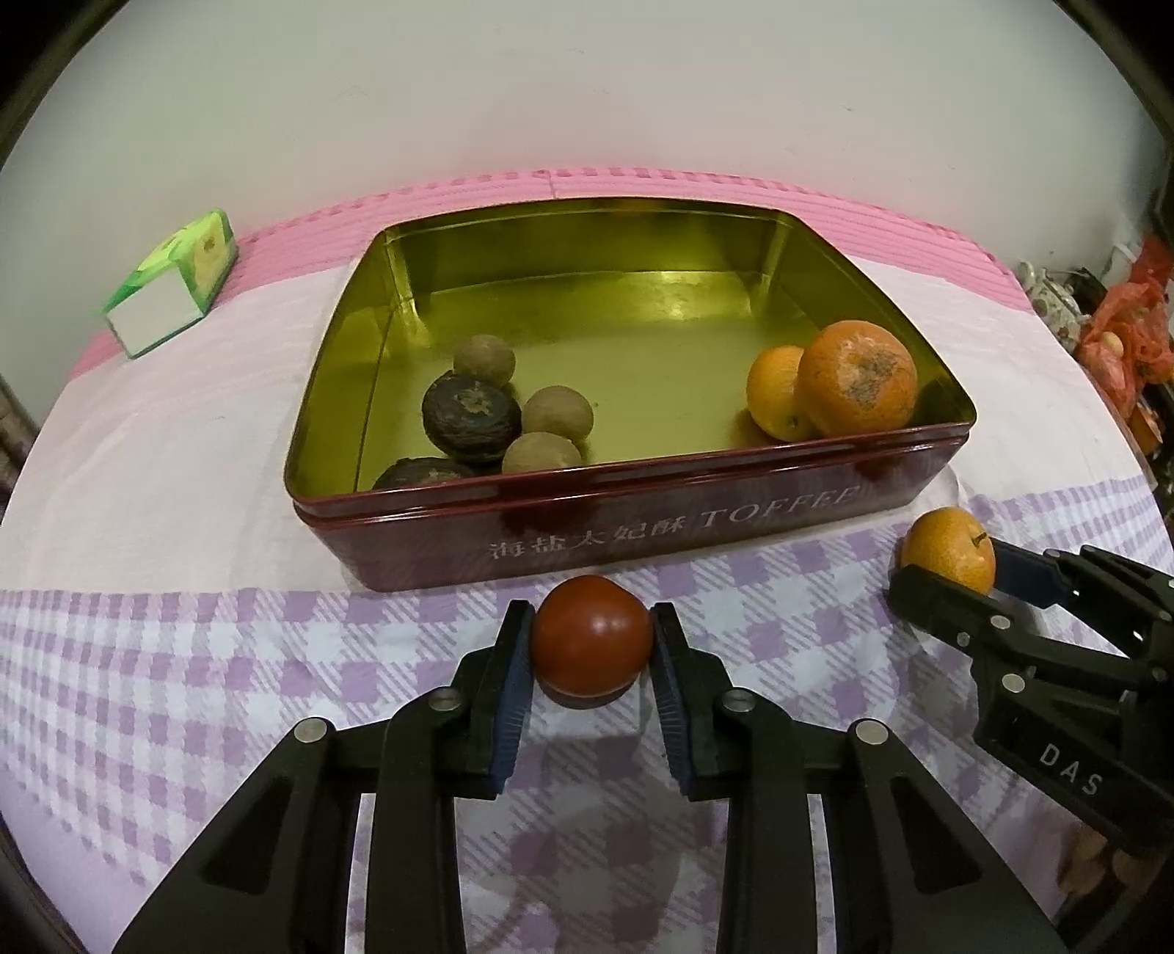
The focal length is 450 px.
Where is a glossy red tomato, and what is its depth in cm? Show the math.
Location: (593, 630)
Edge pixels: (539, 607), (638, 673)
Size in pixels = sqrt((638 - 539)^2 + (673 - 607)^2) = 119 px
True size ≈ 2.9 cm
Distance = focal length * true size / size in pixels = 450 * 2.9 / 119 = 11.0 cm
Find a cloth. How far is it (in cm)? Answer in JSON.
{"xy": [238, 604], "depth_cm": 12.8}
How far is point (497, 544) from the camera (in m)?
0.12
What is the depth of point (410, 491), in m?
0.10
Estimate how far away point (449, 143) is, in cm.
31.9
